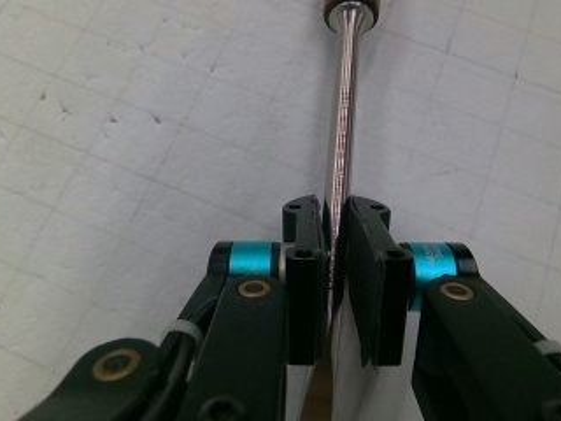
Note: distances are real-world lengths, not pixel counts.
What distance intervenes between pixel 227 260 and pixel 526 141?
104 millimetres

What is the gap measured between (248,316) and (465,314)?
3.6 centimetres

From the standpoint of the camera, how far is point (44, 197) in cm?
12.0

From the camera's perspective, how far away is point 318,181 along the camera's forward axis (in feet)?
0.375

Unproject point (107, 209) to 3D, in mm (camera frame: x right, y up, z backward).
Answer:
(-53, 0, -118)

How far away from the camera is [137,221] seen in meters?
0.117

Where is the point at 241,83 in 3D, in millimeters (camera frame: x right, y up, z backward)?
(-13, 42, -127)

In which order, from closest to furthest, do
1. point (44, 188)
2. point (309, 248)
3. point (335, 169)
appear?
point (309, 248) → point (335, 169) → point (44, 188)

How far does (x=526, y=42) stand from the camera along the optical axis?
0.419 feet

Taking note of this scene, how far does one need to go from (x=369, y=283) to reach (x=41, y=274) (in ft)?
0.315

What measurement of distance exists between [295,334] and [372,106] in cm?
8.0

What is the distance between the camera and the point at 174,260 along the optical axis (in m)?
0.114

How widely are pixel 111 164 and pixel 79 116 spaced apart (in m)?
0.020

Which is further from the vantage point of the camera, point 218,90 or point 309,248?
point 218,90

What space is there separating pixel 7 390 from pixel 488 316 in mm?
122

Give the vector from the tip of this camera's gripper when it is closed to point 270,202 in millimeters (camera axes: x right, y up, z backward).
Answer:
(-17, 10, -4)

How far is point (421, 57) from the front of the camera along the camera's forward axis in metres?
0.128

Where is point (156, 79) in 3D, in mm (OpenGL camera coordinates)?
(-41, 44, -129)

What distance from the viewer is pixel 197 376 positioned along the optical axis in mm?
52

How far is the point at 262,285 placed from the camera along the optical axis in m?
0.071

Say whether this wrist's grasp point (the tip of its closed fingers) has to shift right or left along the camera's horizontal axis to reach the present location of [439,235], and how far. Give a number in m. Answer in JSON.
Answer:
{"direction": "right", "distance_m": 0.033}

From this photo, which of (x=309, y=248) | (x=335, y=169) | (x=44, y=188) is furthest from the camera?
(x=44, y=188)

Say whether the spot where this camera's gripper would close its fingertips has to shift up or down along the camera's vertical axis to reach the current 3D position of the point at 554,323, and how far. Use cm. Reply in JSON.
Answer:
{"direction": "down", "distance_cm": 2.5}

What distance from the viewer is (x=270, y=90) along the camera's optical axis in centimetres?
12.6

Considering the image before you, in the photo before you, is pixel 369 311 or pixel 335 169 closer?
pixel 369 311

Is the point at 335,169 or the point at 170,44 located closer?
the point at 335,169

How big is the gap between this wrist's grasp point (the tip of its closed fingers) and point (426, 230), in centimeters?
3.0
